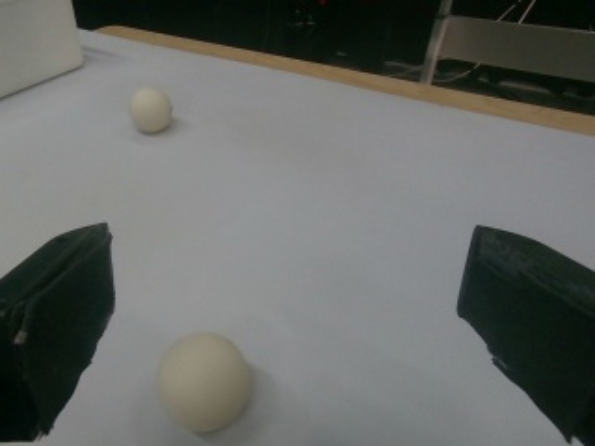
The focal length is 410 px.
In the robot's view, is the small white ball at pixel (151, 104) wider than 2 centimetres?
yes
Versus the cream-white ball at pixel (203, 374), is the small white ball at pixel (151, 104) closer or farther in camera depth?
farther
Toward the small white ball at pixel (151, 104) in the image: is the cream-white ball at pixel (203, 374) moved up or down?
up
